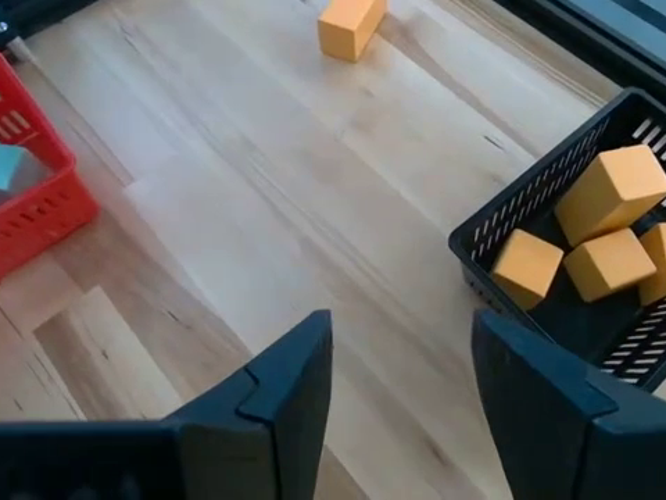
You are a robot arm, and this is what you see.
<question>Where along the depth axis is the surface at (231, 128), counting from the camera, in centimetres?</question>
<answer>32.4 cm</answer>
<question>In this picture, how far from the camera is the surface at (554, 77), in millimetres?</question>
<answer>327 mm</answer>
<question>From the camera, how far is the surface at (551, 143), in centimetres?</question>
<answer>30.4 cm</answer>
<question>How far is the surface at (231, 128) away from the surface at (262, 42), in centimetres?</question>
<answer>8.3 cm</answer>
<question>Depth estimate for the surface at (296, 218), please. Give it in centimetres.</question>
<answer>29.3 cm</answer>
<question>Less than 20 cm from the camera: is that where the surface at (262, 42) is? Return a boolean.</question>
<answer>False</answer>
